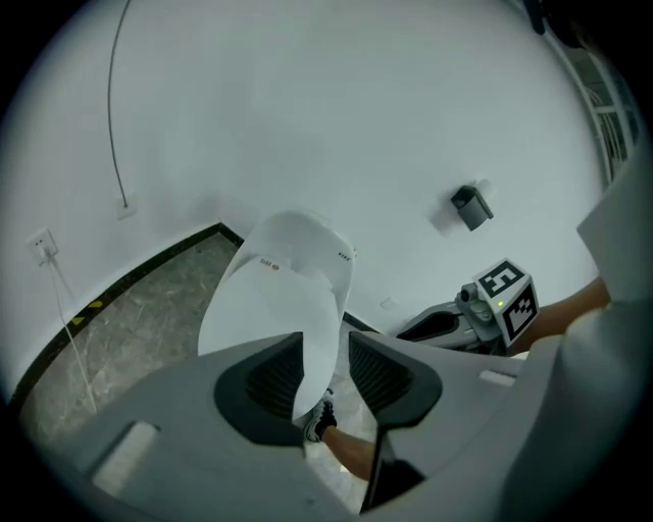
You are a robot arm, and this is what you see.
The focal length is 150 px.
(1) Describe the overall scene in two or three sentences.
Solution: A fisheye view looks down past a pair of pale gripper jaws with dark ridged tips toward a smooth white object with a rounded top. Behind it are a plain wall with outlets and cables and a grey marbled floor edged with a dark strip. Part of a person's leg and shoe shows below, and a device with black-and-white square markers is on the right.
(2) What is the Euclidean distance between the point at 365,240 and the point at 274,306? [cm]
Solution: 57.8
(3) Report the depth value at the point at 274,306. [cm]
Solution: 42.0
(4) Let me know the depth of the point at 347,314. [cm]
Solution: 109.0
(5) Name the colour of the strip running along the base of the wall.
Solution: Black with yellow marks
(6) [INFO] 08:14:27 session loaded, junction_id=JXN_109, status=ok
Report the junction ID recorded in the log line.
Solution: JXN_109
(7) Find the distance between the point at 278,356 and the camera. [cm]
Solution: 6.9
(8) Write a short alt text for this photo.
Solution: Gripper's fisheye view of a smooth white object by a wall
